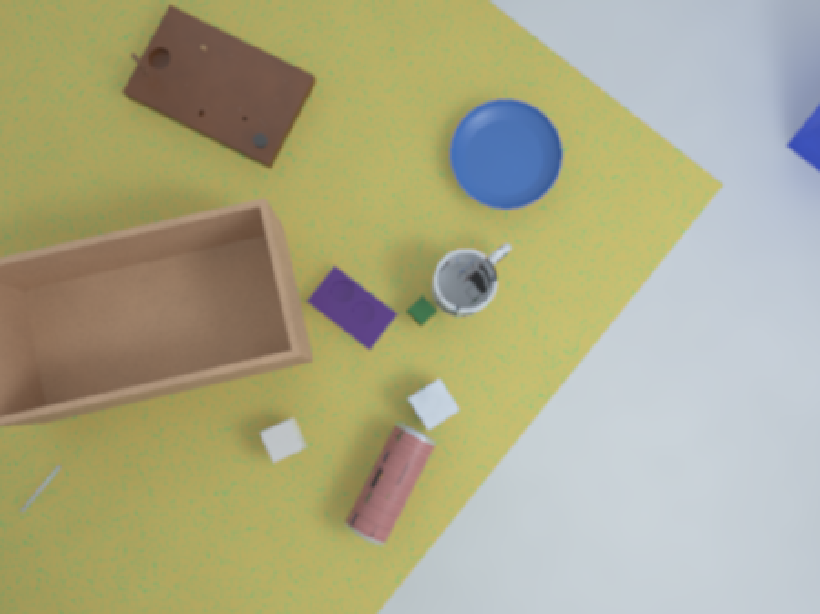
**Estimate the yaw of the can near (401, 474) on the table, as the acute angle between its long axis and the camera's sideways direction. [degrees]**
~63°

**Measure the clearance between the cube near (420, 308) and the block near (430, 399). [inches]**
~2.6 inches

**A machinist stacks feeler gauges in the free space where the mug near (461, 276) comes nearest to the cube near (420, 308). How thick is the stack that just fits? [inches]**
~0.3 inches

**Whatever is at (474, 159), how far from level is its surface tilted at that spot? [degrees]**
~2°

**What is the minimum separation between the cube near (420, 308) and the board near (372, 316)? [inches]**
~0.4 inches

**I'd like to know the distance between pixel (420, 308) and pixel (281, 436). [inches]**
~8.6 inches

